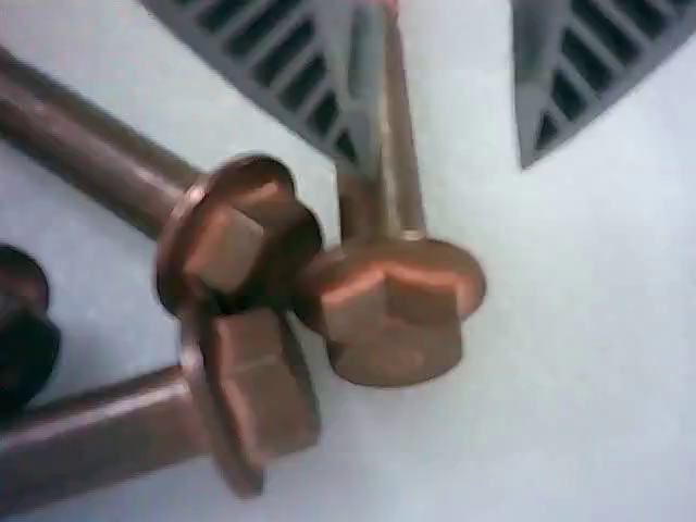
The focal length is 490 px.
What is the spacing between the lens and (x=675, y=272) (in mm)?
142

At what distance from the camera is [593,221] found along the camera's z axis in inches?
5.26

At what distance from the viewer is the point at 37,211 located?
0.416ft

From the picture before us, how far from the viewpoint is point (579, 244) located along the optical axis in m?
0.14

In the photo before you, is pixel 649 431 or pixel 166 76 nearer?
pixel 166 76

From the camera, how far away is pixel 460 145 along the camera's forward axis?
122mm

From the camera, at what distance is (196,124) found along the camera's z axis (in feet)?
0.39

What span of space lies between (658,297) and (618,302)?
12 millimetres

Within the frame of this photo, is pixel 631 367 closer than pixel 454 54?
No

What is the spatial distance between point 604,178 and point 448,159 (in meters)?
0.04

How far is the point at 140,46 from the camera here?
4.34 inches

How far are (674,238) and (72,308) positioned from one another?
0.17m

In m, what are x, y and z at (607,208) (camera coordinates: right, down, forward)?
(0.072, -0.012, 0.132)

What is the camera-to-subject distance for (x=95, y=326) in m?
0.15

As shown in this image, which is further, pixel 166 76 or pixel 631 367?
pixel 631 367

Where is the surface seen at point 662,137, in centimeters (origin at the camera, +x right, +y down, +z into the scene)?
(8.0, -2.9, 12.2)

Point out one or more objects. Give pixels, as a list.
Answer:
- copper bolt (392, 299)

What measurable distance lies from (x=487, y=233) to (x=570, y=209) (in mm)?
22
